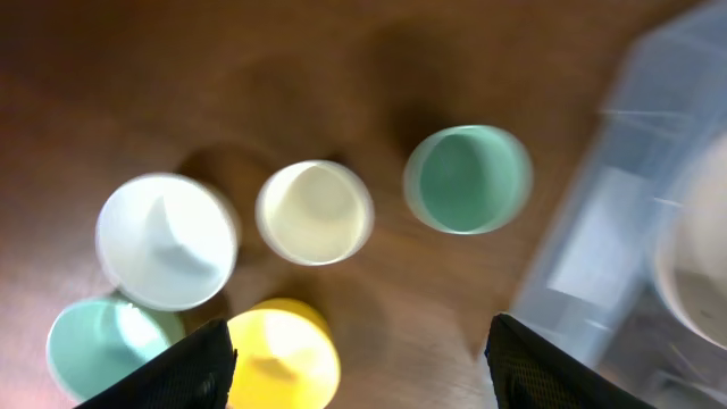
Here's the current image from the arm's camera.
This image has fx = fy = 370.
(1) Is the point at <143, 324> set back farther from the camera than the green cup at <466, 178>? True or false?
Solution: true
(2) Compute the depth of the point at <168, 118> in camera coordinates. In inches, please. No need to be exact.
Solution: 13 in
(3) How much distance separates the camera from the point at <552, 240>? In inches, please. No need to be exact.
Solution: 14 in
